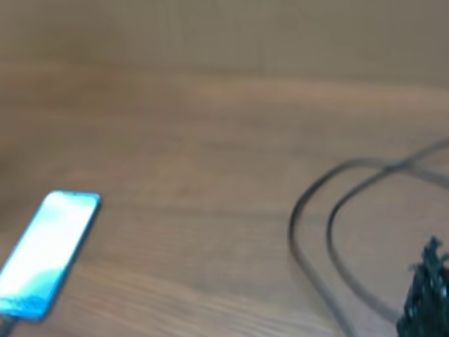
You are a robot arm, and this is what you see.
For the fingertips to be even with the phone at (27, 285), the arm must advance 289 mm.
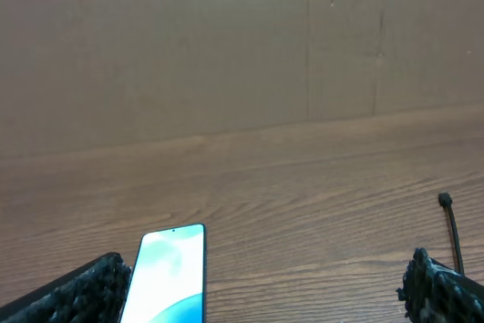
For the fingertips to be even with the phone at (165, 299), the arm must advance 122 mm.
